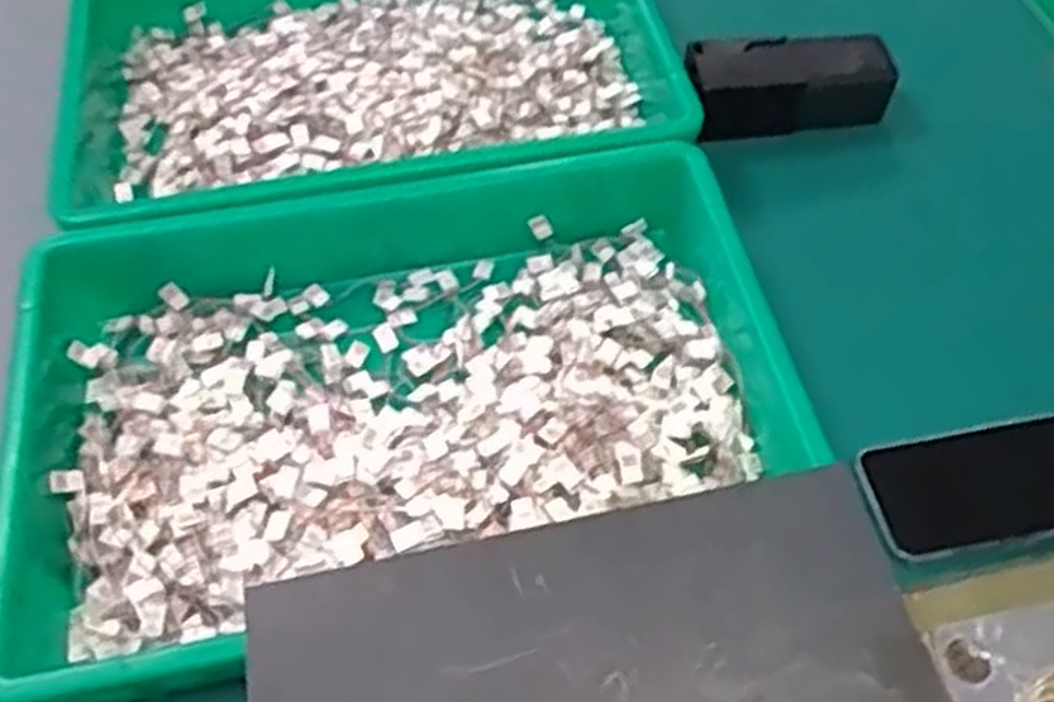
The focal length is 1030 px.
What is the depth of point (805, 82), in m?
0.766
